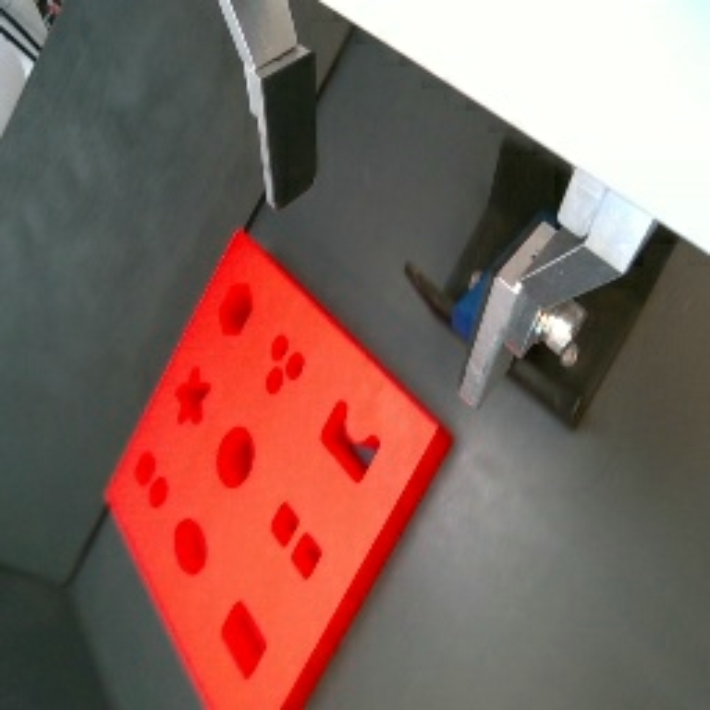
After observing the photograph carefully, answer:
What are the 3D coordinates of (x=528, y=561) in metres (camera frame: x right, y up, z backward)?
(0.122, -0.103, -0.290)

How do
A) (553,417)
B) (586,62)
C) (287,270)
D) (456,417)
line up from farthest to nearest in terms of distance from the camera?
(287,270), (456,417), (553,417), (586,62)

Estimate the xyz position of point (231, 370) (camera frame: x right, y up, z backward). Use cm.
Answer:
(-9.7, -0.8, -36.8)

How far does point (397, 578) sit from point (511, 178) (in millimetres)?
237

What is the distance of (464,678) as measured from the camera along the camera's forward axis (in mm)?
295

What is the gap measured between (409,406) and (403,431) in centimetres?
1.3

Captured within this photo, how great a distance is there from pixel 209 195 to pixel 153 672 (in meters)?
0.352

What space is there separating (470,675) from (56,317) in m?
0.436

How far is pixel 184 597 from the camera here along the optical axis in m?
0.350

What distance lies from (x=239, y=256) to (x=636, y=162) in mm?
353

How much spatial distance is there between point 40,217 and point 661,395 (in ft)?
1.699

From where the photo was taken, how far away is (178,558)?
361 mm

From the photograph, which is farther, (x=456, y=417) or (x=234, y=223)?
(x=234, y=223)

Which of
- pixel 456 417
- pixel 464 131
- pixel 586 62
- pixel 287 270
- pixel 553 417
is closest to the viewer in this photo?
pixel 586 62

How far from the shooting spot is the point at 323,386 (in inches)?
12.81

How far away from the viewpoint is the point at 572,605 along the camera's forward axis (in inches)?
10.81

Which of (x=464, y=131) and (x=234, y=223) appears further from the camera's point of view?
(x=234, y=223)

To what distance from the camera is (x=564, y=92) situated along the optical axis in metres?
0.069

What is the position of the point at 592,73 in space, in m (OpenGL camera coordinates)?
(0.037, 0.032, -0.065)

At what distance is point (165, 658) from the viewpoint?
1.342 ft

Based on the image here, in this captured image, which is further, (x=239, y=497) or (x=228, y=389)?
(x=228, y=389)

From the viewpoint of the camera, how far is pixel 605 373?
284 millimetres

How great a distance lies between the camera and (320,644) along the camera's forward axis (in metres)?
0.300
